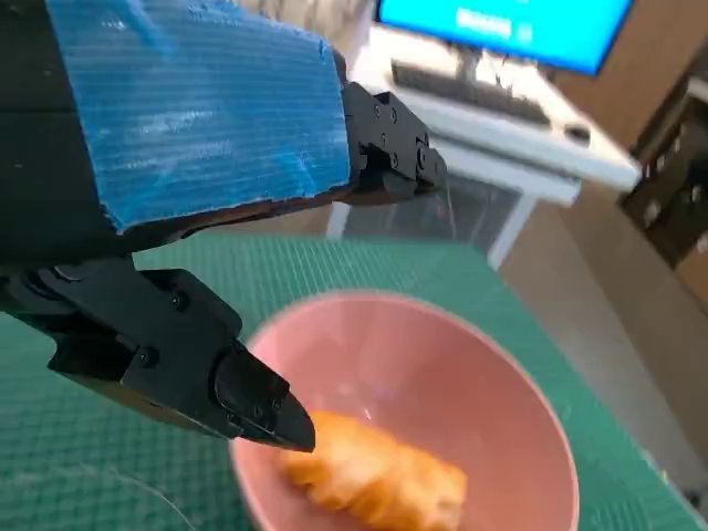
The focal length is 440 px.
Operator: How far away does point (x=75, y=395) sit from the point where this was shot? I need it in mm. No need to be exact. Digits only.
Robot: 300
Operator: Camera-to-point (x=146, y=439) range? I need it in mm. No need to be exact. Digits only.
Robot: 290
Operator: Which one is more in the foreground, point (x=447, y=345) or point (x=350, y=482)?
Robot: point (x=350, y=482)
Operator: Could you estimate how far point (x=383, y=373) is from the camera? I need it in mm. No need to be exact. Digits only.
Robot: 335
